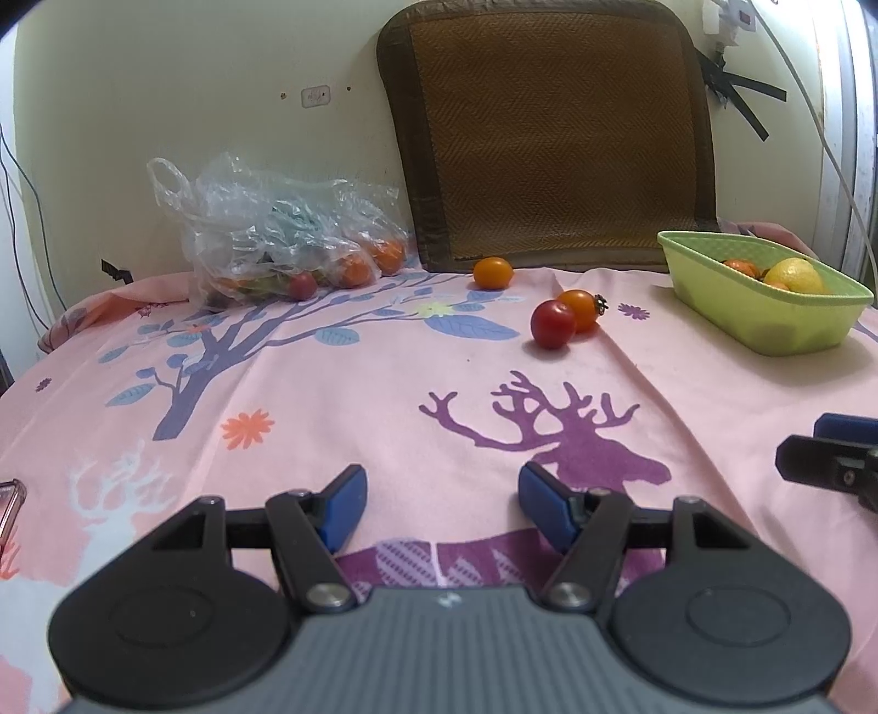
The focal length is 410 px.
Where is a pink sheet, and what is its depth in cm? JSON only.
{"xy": [153, 405], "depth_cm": 22.4}
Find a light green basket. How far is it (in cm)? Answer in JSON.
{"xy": [772, 321], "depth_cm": 20.0}
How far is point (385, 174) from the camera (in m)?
0.409
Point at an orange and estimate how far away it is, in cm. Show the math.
Position in the image: (492, 273)
Endpoints: (473, 273), (513, 273)
Apparent span = 513 - 473 = 40 px
Physical span ≈ 3.5 cm
Distance from the camera = focal length × physical span / apparent span = 410 × 3.5 / 40 = 35.9 cm
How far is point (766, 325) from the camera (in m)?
0.205
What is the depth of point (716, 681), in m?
0.034
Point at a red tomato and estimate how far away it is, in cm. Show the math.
Position in the image: (553, 321)
Endpoints: (553, 300), (553, 349)
Apparent span = 349 - 300 = 49 px
Physical span ≈ 3.0 cm
Distance from the camera = focal length × physical span / apparent span = 410 × 3.0 / 49 = 25.1 cm
